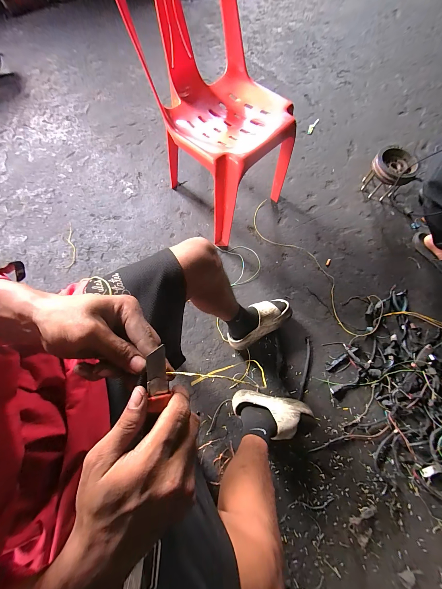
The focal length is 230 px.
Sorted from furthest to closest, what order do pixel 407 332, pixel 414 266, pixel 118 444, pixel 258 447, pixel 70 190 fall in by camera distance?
pixel 70 190
pixel 414 266
pixel 407 332
pixel 258 447
pixel 118 444

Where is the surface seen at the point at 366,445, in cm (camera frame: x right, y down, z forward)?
(47.8, 49.9, 77.1)

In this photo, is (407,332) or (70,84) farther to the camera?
(70,84)

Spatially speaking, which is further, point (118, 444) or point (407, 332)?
point (407, 332)

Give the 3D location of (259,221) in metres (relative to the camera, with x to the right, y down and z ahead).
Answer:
(0.179, -0.336, 1.078)

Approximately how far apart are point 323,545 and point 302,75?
211.7 cm

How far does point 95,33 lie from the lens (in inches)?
52.01

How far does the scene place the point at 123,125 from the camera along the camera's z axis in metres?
1.210

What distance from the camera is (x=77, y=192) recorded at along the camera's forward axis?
1.090 m

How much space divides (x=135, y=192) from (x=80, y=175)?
27.9 centimetres

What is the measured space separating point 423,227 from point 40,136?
71.57 inches

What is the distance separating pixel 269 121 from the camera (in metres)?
0.752

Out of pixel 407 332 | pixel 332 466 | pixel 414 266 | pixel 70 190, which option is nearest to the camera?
pixel 332 466

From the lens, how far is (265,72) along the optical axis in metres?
1.374

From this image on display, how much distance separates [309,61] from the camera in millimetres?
1411

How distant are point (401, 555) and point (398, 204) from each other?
4.086 feet

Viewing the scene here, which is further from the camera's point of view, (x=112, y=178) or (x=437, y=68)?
(x=437, y=68)

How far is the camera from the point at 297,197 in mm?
1104

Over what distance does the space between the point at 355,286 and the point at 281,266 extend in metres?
0.310

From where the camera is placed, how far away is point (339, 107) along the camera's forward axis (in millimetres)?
1254

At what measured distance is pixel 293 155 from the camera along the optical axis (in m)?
1.188

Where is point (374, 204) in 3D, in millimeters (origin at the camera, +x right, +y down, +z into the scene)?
(701, -412, 1073)

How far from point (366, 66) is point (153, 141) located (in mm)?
1310
